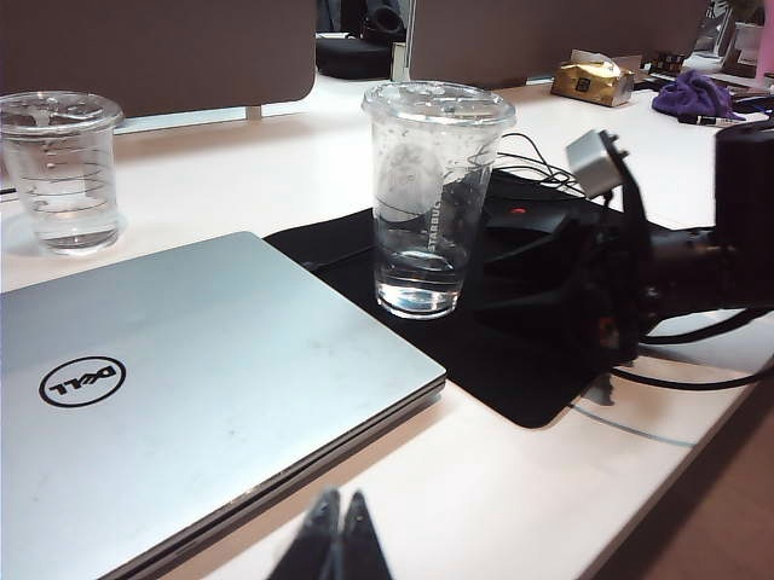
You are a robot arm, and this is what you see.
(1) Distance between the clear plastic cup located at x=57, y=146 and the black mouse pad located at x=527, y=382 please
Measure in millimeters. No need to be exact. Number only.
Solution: 362
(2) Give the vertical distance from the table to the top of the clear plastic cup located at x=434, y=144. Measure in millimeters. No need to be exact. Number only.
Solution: 153
